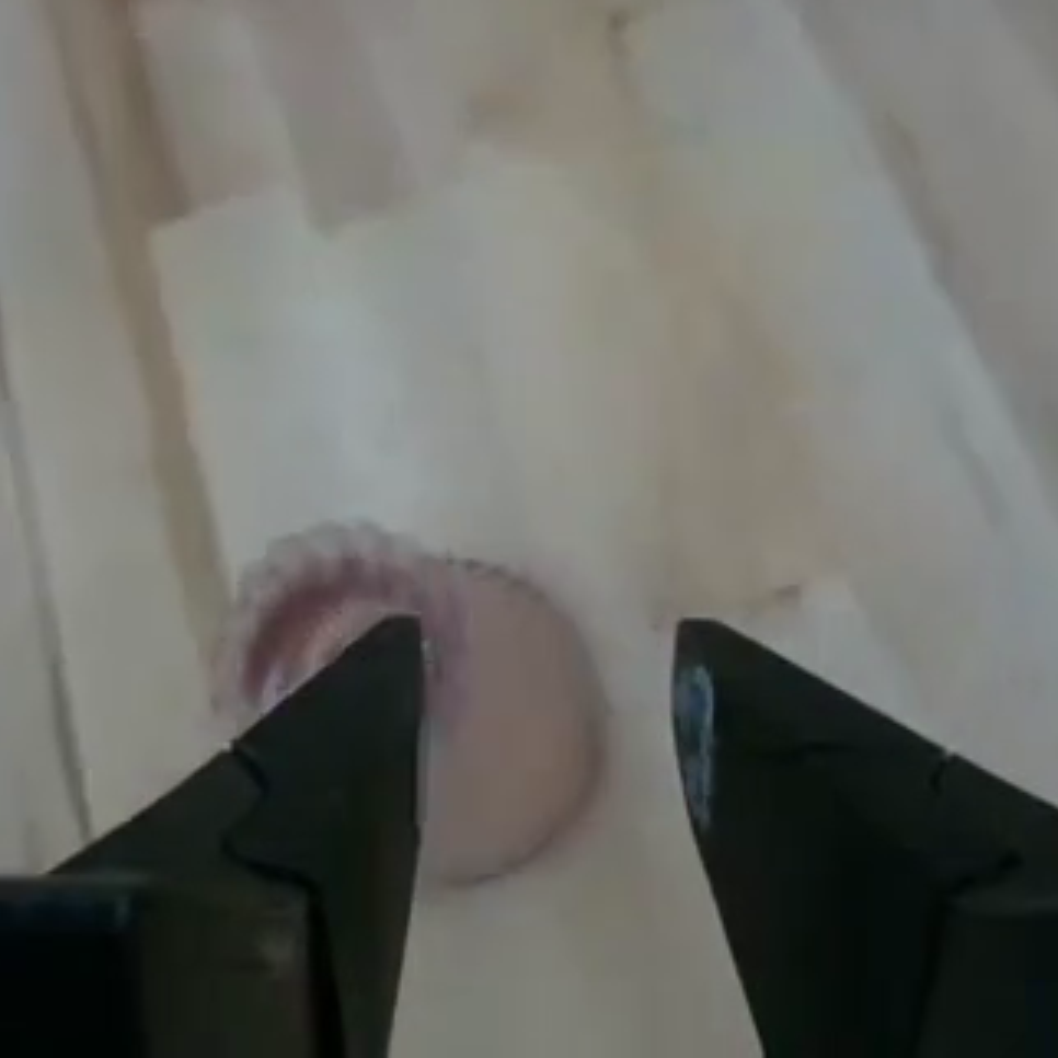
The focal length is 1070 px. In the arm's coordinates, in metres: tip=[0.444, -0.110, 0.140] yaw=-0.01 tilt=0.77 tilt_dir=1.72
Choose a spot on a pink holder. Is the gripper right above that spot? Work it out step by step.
Pink holder: at (497, 711)
Where the gripper would land: (599, 799)
Error right in the picture: about -0.020 m
Error up in the picture: about 0.019 m
Picture right, in the arm's axes = (cos(yaw), sin(yaw)) = (cos(-0.01), sin(-0.01)) = (1.000, -0.010)
Picture up, in the arm's axes = (-sin(yaw), cos(yaw)) = (0.010, 1.000)
Move = error right * picture right + error up * picture up = -0.020 * (1.000, -0.010) + 0.019 * (0.010, 1.000) = (-0.020, 0.019) m
Goal = tip + move = (0.444, -0.110) + (-0.020, 0.019) = (0.424, -0.091) m
Distance to move = sqrt((-0.020)^2 + 0.019^2) = 0.028 m
Lined up (within 0.02 m)? 0.028 >= 0.02, so no
